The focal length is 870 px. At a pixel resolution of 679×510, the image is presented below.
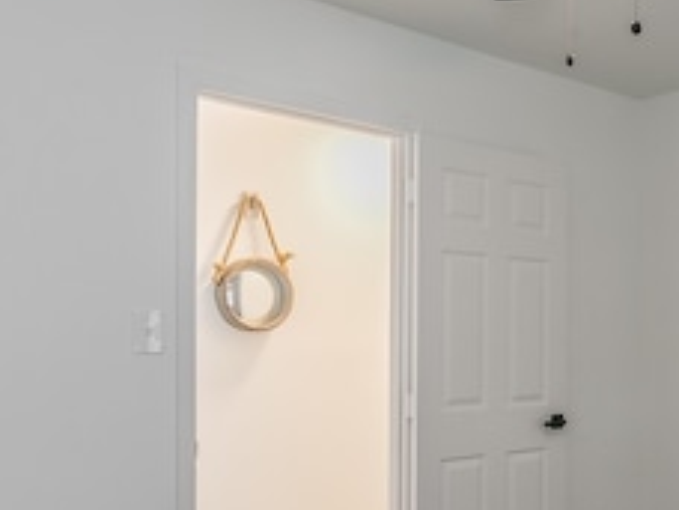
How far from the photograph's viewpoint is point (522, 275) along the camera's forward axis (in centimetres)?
355

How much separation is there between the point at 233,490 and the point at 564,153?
2.12m

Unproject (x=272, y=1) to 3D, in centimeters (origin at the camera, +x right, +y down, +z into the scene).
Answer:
(-18, -82, 312)

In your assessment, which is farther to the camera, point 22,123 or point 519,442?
point 519,442

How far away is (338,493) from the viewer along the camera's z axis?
4.37 metres

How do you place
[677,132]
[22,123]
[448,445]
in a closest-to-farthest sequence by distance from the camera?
[22,123], [448,445], [677,132]

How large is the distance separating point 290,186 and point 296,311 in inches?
23.4

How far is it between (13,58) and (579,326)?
7.72 ft

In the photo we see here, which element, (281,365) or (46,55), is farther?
(281,365)

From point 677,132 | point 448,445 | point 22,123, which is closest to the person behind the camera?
point 22,123

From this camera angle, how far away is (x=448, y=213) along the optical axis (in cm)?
338

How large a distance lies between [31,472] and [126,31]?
1289 millimetres

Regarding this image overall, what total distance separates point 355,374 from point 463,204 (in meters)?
1.41

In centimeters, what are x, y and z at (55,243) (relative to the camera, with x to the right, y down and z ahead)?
(-74, -2, 270)

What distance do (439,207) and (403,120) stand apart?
0.34 metres

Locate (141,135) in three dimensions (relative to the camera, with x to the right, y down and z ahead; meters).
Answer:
(-0.54, -0.34, 2.86)

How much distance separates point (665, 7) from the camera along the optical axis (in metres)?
2.95

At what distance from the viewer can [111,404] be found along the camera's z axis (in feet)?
8.94

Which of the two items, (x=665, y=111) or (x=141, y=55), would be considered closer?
(x=141, y=55)

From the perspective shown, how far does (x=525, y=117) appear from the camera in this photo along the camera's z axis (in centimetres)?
370

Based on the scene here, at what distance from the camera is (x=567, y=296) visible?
3709 mm

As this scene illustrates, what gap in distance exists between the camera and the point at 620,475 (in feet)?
12.6

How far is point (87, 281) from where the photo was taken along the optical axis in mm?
2737
